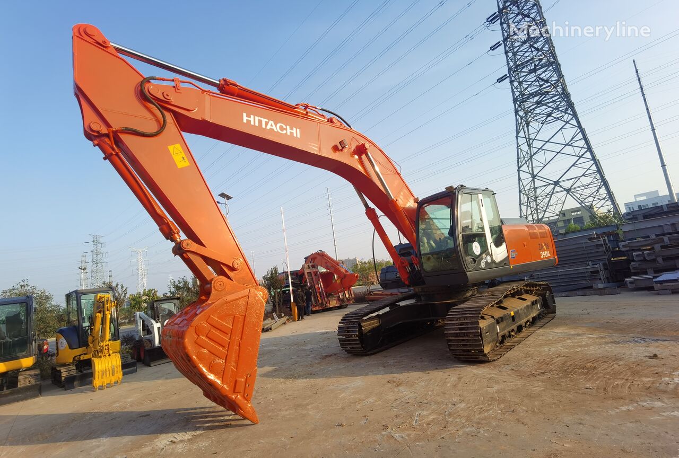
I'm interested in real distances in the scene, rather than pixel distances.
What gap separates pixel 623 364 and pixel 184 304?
17946 mm

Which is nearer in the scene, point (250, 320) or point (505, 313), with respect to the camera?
point (250, 320)

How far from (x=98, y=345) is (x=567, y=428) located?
905 centimetres

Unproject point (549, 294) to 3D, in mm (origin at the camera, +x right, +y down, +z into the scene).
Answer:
(4824, 1519, 7949)

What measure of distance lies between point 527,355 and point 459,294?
5.15ft

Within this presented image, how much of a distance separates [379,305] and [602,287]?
25.6 ft

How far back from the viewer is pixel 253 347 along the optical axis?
3430mm

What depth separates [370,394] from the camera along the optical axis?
4254mm

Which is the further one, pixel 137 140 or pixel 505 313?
pixel 505 313

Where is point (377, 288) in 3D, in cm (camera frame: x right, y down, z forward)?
(281, 433, 2528)

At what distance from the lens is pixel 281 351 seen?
803cm

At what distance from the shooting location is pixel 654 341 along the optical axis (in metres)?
4.99

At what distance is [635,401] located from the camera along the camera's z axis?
322cm

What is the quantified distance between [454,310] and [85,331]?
923cm

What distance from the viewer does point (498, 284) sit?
305 inches

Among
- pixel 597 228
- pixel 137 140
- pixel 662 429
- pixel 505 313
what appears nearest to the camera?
pixel 662 429

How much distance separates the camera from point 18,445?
14.3ft

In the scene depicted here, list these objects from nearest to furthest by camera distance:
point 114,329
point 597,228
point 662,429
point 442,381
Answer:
point 662,429 → point 442,381 → point 114,329 → point 597,228

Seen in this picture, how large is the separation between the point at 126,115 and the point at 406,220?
14.6 ft

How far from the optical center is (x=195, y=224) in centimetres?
363

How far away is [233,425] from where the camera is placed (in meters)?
3.77

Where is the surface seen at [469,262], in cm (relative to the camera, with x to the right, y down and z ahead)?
(211, 54, 560)
